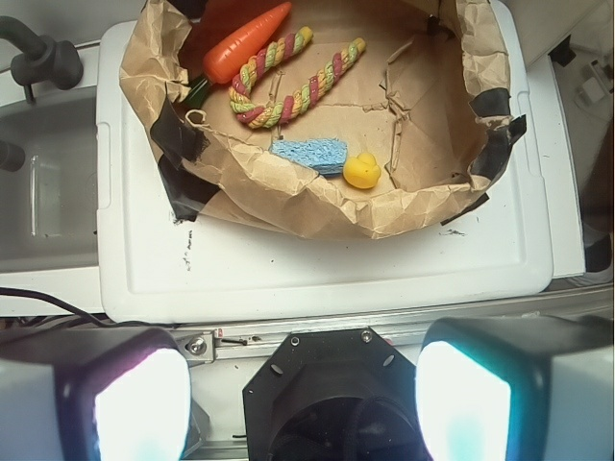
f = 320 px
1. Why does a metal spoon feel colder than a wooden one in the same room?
Metal conducts heat away from your skin faster than wood does, so it feels colder even at the same temperature.
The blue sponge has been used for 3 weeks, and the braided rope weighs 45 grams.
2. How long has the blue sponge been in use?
The blue sponge has been in use for 3 weeks.
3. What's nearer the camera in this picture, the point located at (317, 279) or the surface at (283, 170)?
the surface at (283, 170)
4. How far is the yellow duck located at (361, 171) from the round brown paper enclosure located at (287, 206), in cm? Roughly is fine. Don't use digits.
eleven centimetres
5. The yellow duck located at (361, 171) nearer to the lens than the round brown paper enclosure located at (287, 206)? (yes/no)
no
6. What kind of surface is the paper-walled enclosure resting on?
A white, flat plastic surface
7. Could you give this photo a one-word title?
Playthings
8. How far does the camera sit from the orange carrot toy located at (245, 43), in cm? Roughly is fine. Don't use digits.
twenty-seven centimetres
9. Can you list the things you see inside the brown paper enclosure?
I see an orange carrot, a striped multicolored rope, a blue sponge and a small yellow rubber duck.
